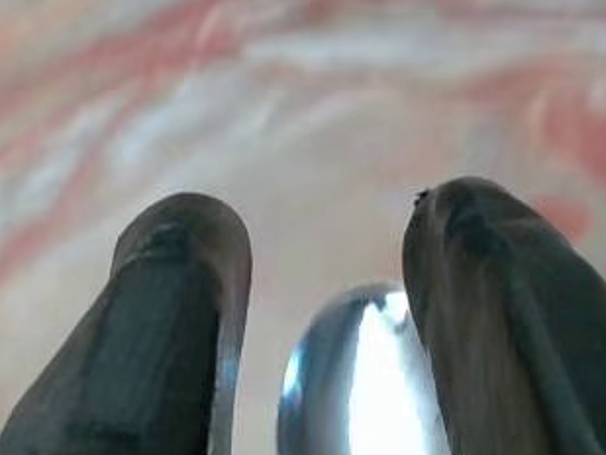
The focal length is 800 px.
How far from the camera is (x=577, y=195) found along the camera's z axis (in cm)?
21.5

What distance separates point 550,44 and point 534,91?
2.9 centimetres

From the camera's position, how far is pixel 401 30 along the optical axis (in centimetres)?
30.5

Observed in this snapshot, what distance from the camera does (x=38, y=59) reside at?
36.5 centimetres

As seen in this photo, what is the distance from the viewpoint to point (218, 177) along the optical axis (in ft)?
0.844

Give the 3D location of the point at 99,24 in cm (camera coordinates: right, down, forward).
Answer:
(-9.6, -9.4, 37.9)

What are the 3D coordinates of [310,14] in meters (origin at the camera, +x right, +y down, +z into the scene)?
(0.003, -0.086, 0.333)

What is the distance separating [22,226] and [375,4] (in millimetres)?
165

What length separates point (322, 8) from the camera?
0.335m

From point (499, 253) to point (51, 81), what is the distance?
0.990 ft

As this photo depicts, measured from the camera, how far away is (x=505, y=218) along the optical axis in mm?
85

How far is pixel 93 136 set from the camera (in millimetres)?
297

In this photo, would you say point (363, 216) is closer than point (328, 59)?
Yes

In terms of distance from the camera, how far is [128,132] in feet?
0.965

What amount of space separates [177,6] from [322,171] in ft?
0.539

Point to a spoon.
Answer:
[365,428]
